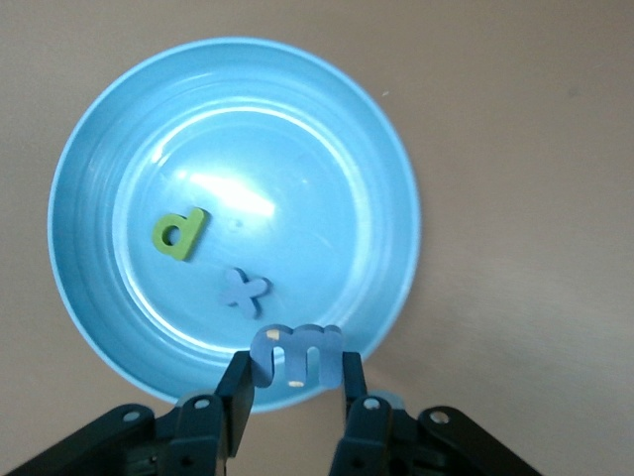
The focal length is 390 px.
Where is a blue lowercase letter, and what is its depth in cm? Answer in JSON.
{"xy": [295, 355], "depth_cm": 14.6}
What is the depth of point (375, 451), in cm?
8.9
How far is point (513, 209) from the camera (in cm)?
22.4
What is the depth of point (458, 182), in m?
0.23
